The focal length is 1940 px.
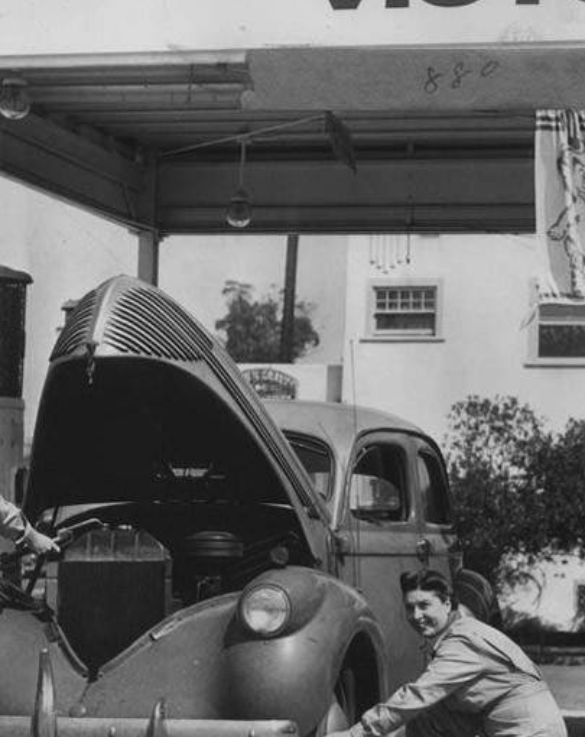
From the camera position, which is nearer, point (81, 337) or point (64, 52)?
point (81, 337)

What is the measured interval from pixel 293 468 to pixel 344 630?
94 centimetres

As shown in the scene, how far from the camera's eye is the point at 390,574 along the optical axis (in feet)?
32.6

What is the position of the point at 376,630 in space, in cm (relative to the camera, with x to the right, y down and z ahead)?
(38, 118, 880)

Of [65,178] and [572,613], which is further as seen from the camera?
[572,613]

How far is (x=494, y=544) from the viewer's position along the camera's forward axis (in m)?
27.6

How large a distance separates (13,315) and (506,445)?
54.7ft

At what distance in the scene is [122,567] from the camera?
8.73 metres

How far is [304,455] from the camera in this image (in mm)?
9911

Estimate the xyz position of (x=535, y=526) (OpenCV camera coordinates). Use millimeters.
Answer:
(3420, 2230, 27569)

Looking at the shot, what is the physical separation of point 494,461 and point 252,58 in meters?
18.8

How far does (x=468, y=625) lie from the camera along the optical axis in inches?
330

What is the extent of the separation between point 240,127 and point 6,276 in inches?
119

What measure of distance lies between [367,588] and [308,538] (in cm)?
82

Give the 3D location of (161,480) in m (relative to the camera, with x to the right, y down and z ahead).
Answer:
(-0.64, 0.54, 9.44)

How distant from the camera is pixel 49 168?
14855 mm

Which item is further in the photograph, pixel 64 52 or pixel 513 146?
pixel 513 146

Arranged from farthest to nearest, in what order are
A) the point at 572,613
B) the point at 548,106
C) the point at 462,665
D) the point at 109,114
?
the point at 572,613 > the point at 109,114 > the point at 548,106 > the point at 462,665

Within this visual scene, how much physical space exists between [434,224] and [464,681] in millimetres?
8402

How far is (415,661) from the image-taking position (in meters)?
9.93

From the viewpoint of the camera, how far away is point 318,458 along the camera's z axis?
987 cm

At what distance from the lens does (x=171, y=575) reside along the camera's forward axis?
350 inches

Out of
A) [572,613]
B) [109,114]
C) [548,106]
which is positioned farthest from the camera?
[572,613]
